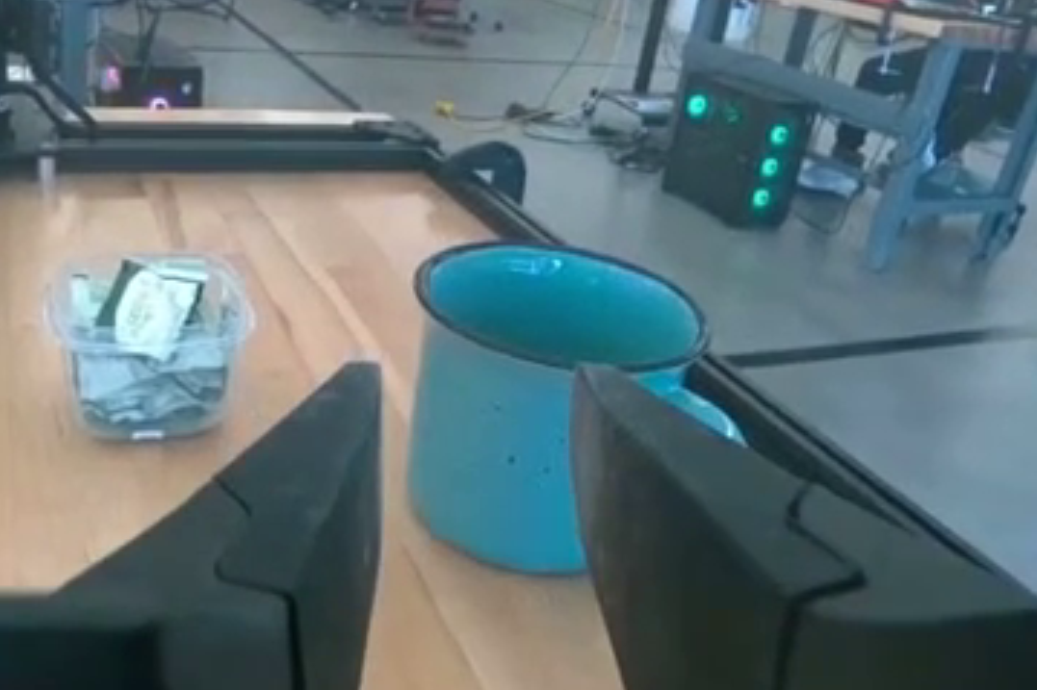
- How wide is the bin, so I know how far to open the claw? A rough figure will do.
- That'd be about 7 centimetres.
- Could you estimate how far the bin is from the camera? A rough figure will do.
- 39 centimetres, roughly.
